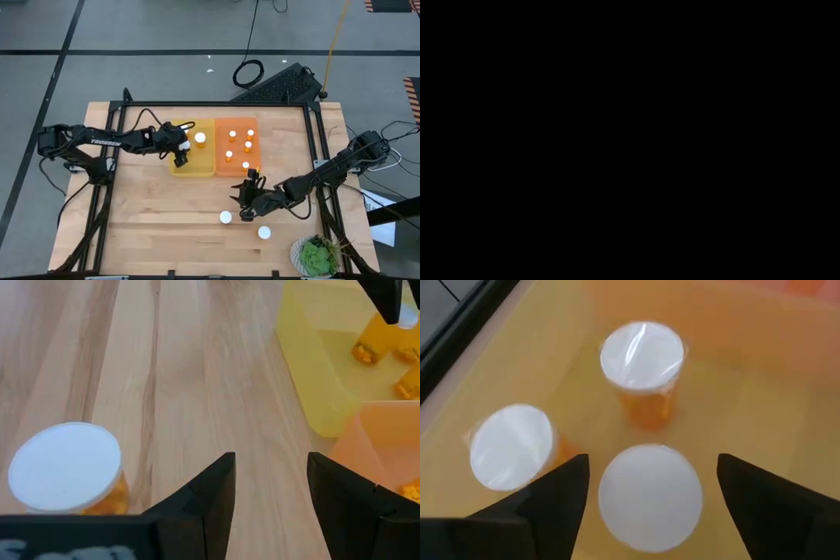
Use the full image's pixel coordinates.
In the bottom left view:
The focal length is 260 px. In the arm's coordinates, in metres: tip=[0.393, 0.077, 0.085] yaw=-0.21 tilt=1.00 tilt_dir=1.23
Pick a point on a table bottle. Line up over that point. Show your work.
Table bottle: at (65, 468)
Spot straight below the gripper: (233, 521)
Gap right in the image ≈ -0.090 m
Gap up in the image ≈ 0.002 m
Image right, in the arm's axes = (cos(yaw), sin(yaw)) = (cos(-0.21), sin(-0.21)) = (0.978, -0.208)
Image up, in the arm's axes = (-sin(yaw), cos(yaw)) = (0.208, 0.978)
Move = gap right × image right + gap up × image up = -0.090 × (0.978, -0.208) + 0.002 × (0.208, 0.978) = (-0.088, 0.021) m
New position = tip + move = (0.393, 0.077) + (-0.088, 0.021) = (0.305, 0.098) m
Length of the move = √((-0.088)² + 0.021²) = 0.090 m
Lined up before the move (within 0.02 m)? 0.090 ≥ 0.02, so no
